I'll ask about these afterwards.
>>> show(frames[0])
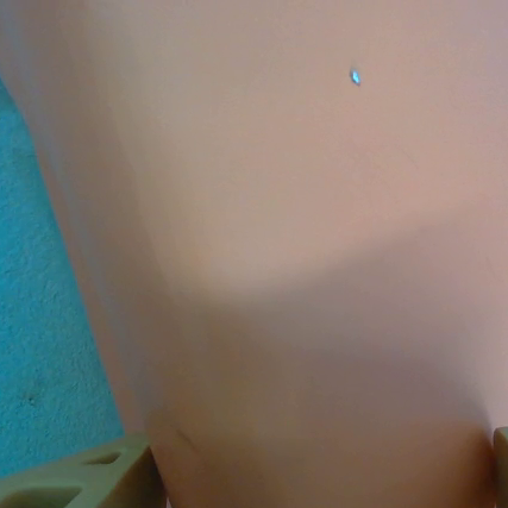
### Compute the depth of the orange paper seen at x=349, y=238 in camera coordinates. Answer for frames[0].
8.1 cm.

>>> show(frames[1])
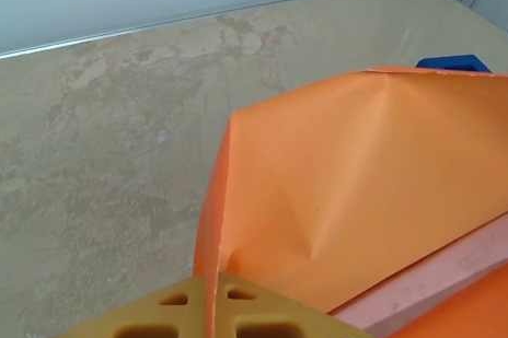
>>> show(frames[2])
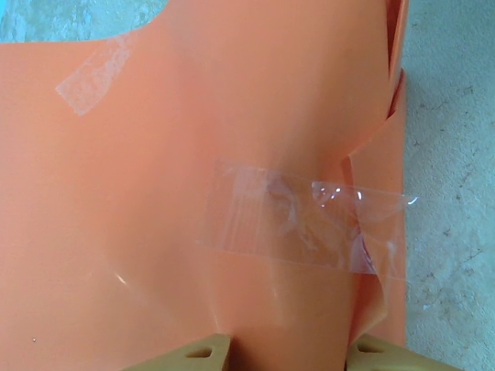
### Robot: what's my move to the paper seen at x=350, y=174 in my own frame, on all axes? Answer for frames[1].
3.7 cm right, 1.5 cm up and 2.6 cm forward.

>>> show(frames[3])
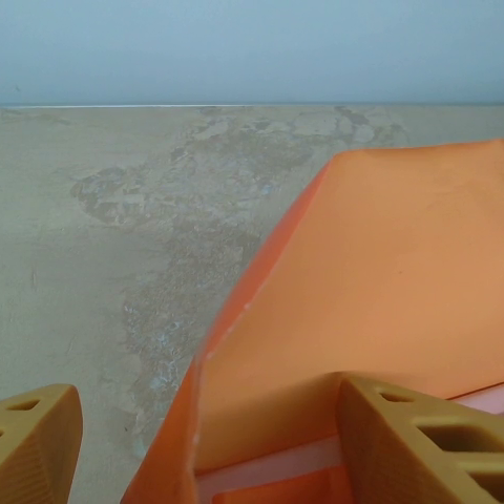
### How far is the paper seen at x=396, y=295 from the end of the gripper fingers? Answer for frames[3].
4.8 cm.

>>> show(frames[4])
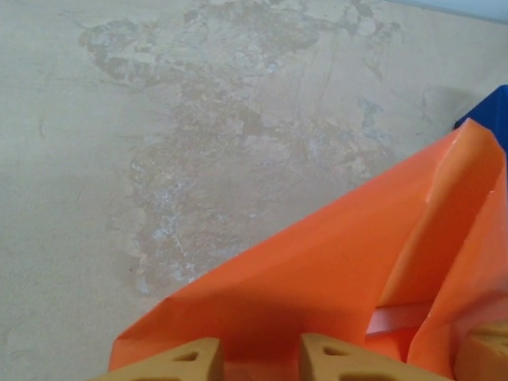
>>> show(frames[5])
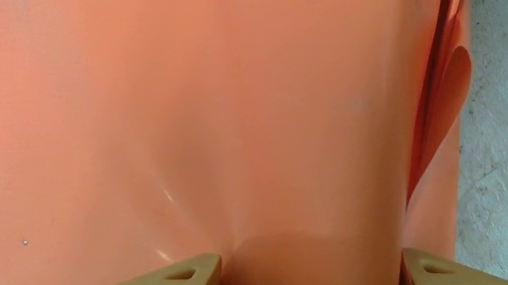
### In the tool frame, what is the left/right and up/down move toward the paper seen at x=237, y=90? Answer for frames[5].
1.6 cm left and 4.1 cm up.

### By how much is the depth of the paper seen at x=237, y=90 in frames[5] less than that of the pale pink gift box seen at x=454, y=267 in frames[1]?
4.1 cm.

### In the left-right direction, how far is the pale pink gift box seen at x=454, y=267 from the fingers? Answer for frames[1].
7.6 cm right.

